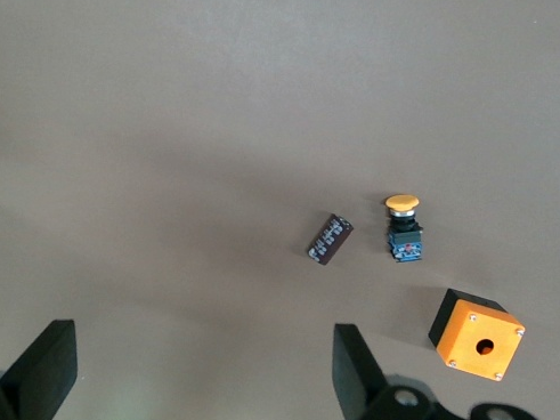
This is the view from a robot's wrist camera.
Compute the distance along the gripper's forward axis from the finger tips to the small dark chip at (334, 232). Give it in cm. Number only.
38.1
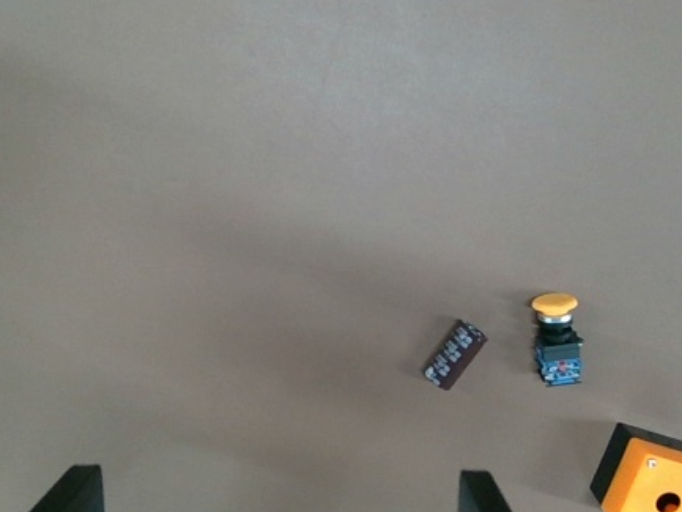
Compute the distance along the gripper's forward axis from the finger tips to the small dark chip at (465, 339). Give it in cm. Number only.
38.2
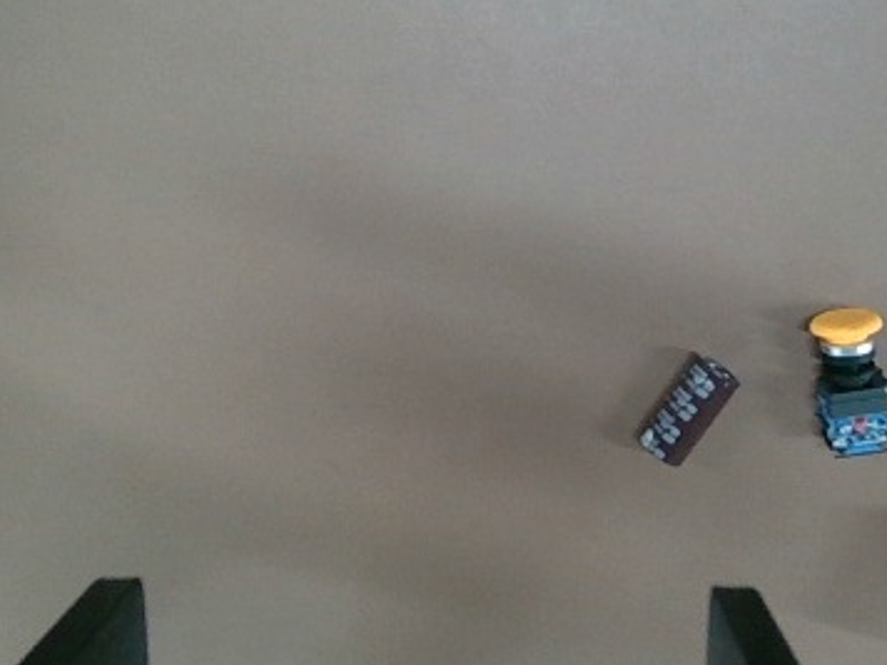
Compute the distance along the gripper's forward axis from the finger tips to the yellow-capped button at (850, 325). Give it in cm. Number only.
36.6
